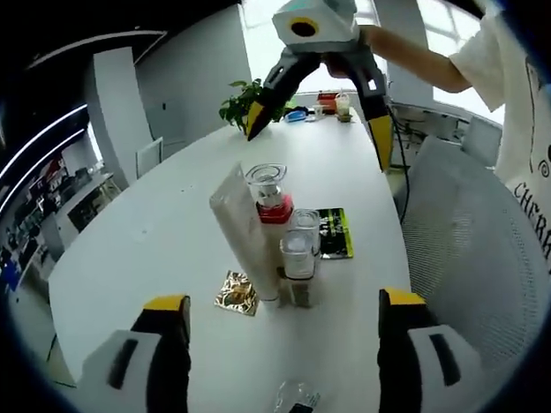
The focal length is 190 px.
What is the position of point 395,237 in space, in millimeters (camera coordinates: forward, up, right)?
(274, -55, 208)

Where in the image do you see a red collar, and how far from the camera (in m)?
[275, 211], 0.182 m

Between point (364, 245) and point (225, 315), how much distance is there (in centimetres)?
24.1

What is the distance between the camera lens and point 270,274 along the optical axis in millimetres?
185

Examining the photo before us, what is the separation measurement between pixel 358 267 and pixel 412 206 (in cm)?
16.6

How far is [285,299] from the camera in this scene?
0.23 m

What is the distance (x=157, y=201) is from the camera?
0.56 metres

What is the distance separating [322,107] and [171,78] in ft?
8.75

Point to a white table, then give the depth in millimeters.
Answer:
[153, 235], 403 millimeters

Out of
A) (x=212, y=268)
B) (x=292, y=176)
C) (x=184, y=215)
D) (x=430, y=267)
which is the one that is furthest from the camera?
(x=292, y=176)

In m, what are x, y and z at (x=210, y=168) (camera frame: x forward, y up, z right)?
(0.701, 0.153, -0.259)

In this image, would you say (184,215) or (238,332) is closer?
(238,332)

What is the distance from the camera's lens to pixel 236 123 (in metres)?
0.99

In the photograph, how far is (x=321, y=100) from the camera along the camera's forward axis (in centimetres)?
127.5

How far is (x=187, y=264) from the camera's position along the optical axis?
31.1cm

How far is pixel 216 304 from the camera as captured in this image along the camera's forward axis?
0.24m

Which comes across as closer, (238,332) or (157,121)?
(238,332)

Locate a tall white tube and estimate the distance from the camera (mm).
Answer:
[244,233], 138 mm

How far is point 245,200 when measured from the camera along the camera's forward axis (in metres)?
0.14

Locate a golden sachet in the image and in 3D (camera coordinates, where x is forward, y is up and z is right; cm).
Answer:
[237, 294], at (24.9, -12.9, -5.7)

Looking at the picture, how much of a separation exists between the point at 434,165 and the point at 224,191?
1.147ft
